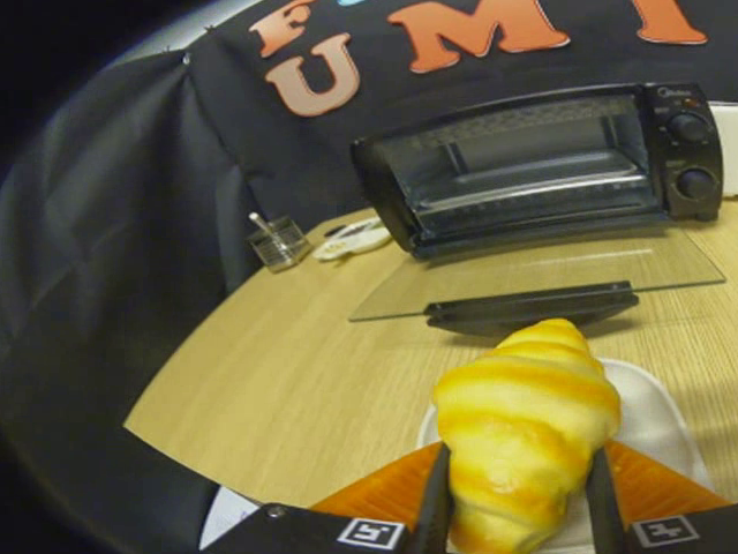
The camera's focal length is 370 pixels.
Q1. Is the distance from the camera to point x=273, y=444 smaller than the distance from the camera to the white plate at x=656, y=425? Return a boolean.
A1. False

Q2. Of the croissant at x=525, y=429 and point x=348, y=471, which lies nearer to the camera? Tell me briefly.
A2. The croissant at x=525, y=429 sits closer.

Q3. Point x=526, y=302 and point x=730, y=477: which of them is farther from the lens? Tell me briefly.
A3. My answer is point x=526, y=302.

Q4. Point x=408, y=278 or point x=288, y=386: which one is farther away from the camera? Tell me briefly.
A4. It's point x=408, y=278.

